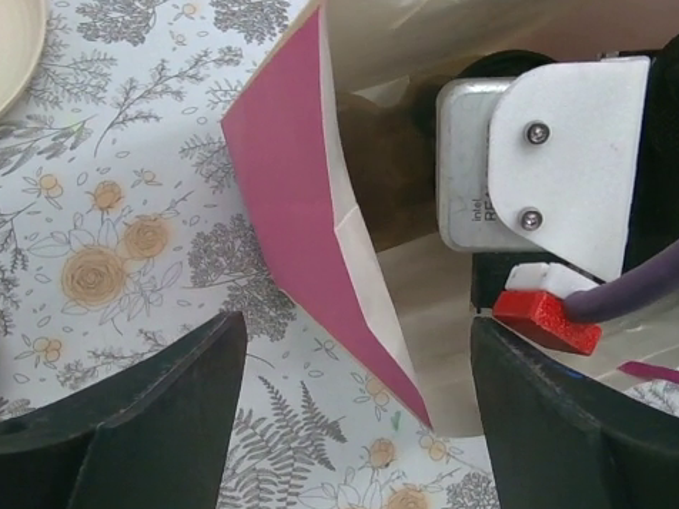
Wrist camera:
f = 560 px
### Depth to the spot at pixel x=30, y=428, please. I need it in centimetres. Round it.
8 cm

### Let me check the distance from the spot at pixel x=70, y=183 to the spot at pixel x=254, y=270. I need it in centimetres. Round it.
14 cm

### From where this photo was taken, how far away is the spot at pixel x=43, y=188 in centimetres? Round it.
38 cm

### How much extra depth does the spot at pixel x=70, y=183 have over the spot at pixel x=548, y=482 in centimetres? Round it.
29 cm

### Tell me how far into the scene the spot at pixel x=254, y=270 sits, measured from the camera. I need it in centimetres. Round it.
38 cm

